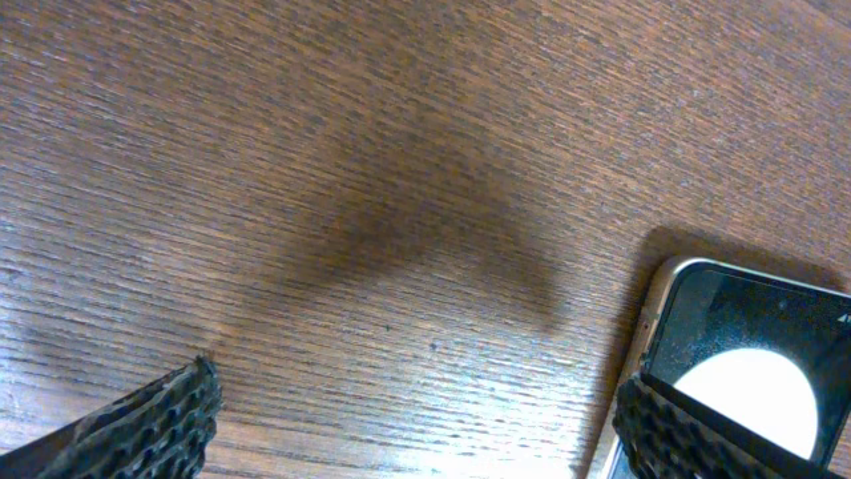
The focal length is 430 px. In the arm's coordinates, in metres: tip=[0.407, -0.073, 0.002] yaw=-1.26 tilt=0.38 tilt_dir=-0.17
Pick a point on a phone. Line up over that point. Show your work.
Phone: pixel (742, 337)
Spot straight below the gripper: (413, 369)
Offset right in the picture: about 0.093 m
Offset up in the picture: about 0.004 m
Picture right, in the arm's axes = (cos(yaw), sin(yaw)) = (cos(-1.26), sin(-1.26)) = (0.306, -0.952)
Picture up, in the arm's axes = (-sin(yaw), cos(yaw)) = (0.952, 0.306)
Move = offset right * picture right + offset up * picture up = 0.093 * (0.306, -0.952) + 0.004 * (0.952, 0.306) = (0.032, -0.087) m
Target = tip + move = (0.407, -0.073) + (0.032, -0.087) = (0.439, -0.160) m
Length of the move = sqrt(0.032^2 + (-0.087)^2) = 0.093 m
Already lined up (within 0.02 m)? 0.093 >= 0.02, so no
